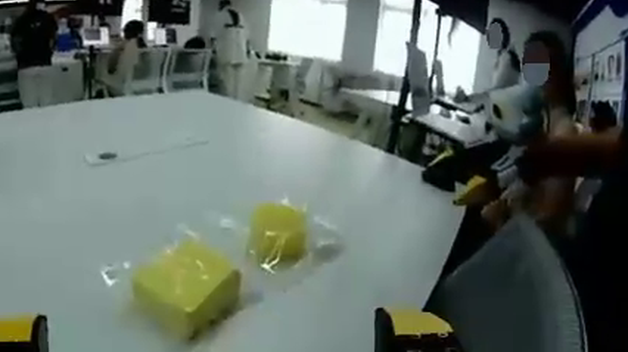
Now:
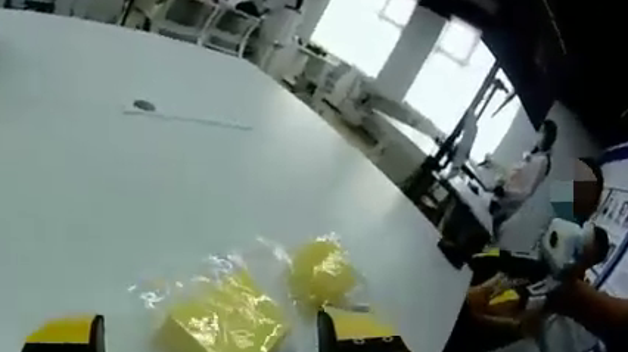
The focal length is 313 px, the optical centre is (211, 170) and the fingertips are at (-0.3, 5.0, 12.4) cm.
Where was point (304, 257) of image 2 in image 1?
[256, 218]
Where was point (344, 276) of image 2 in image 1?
[295, 221]
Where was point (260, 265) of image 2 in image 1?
[214, 235]
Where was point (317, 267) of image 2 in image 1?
[268, 222]
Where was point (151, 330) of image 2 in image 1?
[126, 302]
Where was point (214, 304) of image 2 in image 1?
[172, 265]
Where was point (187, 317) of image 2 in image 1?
[149, 280]
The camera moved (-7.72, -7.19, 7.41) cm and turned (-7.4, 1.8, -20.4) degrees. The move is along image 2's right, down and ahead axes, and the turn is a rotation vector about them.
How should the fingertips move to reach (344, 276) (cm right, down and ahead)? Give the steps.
In image 1: (295, 221)
Lens distortion: too large to triangulate
Estimated depth ≈ 31.6 cm
Right of the camera ≈ 15.0 cm
Down from the camera ≈ 11.9 cm
Offset = (right, down, depth) − fingertips = (15.0, 11.9, 31.6) − (-0.3, 5.0, 12.4) = (15.3, 6.9, 19.2) cm
If I closed now, would that point be between the fingertips? no
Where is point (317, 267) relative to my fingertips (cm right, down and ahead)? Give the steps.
In image 1: (268, 222)
Lens distortion: too large to triangulate
Estimated depth ≈ 31.0 cm
Right of the camera ≈ 11.4 cm
Down from the camera ≈ 10.4 cm
Offset = (right, down, depth) − fingertips = (11.4, 10.4, 31.0) − (-0.3, 5.0, 12.4) = (11.7, 5.4, 18.6) cm
If I closed now, would that point be between the fingertips? no
